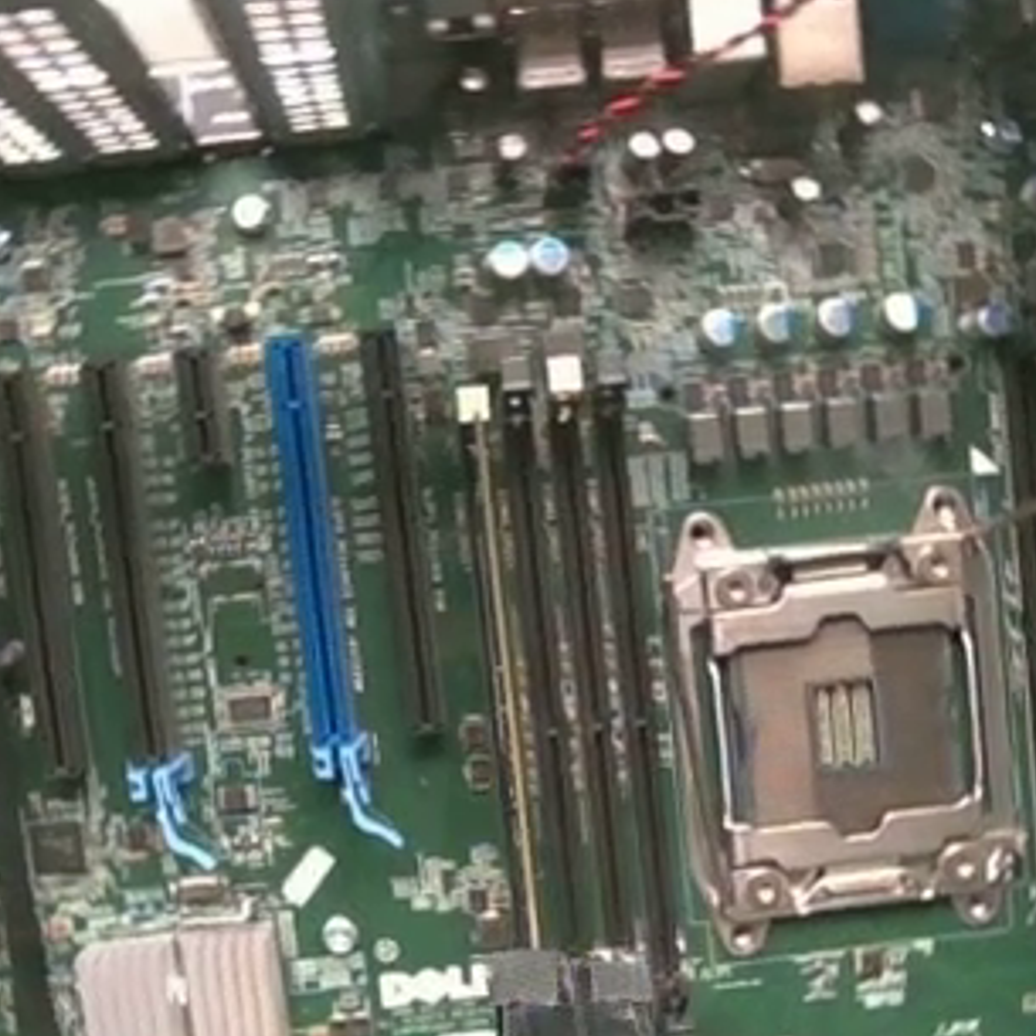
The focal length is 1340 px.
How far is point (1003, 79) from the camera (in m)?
0.31
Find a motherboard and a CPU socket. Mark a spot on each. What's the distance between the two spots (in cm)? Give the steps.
Motherboard: at (494, 541), depth ≈ 29.7 cm
CPU socket: at (833, 667), depth ≈ 30.9 cm
Difference across the image ≈ 8.4 cm
Depth difference = 30.9 - 29.7 = 1.2 cm
Distance = sqrt(difference across the image^2 + depth difference^2) = sqrt(8.4^2 + 1.2^2) = 8.5 cm
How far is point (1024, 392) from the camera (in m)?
0.31
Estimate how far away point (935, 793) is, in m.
0.31
